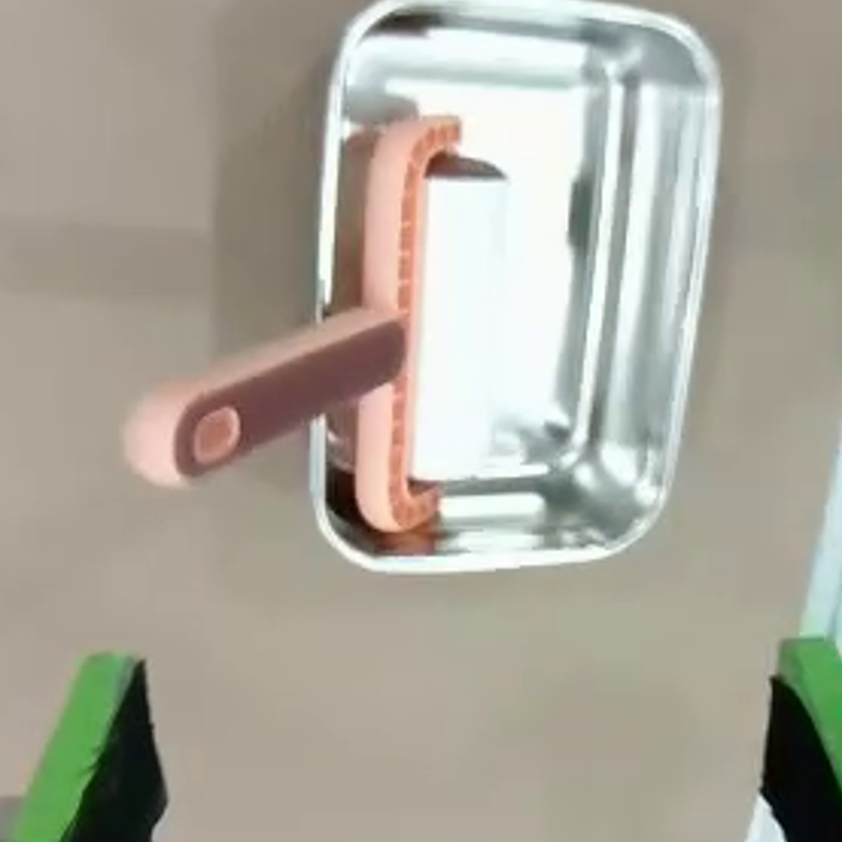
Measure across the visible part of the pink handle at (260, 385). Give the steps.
True size ≈ 2.2 cm
Opposite edges: (244, 353), (283, 432)
Apparent size = √((283 − 244)² + (432 − 353)²) = 88 px
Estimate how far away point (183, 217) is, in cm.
36.0
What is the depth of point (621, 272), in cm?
39.9
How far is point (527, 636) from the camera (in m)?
0.447
